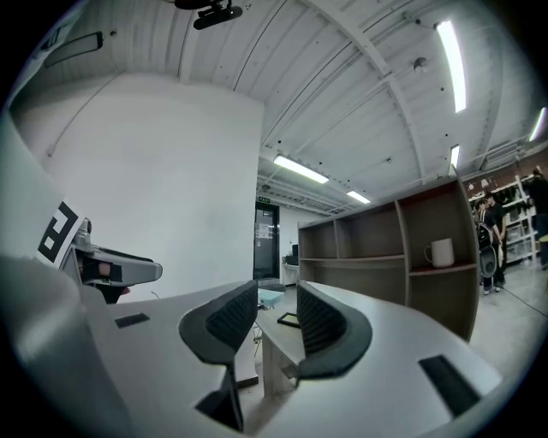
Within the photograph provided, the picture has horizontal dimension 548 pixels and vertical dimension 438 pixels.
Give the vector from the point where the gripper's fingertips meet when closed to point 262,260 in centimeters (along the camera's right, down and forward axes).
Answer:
(-38.7, 119.6, 362.6)

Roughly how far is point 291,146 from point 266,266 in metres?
3.23

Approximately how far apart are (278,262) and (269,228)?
1.09 metres

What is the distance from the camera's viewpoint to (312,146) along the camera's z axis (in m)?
2.12

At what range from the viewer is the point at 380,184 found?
3030 millimetres

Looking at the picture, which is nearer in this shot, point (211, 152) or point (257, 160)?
point (211, 152)

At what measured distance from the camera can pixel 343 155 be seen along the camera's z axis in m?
2.25

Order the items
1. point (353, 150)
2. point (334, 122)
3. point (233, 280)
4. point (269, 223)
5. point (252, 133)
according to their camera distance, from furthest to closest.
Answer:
point (269, 223) > point (353, 150) > point (334, 122) > point (252, 133) > point (233, 280)

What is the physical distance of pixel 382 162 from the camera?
88.50 inches

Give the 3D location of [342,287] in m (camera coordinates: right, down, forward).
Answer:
(0.396, 0.409, 0.670)

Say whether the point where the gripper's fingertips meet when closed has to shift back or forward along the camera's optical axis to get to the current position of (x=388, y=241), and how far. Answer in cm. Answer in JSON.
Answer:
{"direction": "forward", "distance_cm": 38.3}

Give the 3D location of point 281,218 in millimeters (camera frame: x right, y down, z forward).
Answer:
(190, -1, 4356)

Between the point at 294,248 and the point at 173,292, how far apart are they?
11.290 ft

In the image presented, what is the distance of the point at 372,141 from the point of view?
1789mm

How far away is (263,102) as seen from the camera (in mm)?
1317

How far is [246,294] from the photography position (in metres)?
0.09

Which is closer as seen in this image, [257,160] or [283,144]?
[257,160]

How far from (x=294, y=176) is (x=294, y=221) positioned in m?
1.92

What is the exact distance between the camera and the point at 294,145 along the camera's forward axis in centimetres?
212.5

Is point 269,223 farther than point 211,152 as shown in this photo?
Yes

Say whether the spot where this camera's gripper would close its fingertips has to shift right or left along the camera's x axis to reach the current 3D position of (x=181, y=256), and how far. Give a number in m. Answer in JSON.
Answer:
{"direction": "left", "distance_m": 0.534}

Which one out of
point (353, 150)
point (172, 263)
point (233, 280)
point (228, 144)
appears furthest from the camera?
point (353, 150)

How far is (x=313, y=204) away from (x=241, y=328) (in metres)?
4.70

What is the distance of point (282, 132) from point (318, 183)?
1842 mm

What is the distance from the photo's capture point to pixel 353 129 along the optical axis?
1.65 meters

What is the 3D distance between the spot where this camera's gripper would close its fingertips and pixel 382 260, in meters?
0.65

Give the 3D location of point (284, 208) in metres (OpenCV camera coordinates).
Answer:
(0.317, -0.362, 4.508)
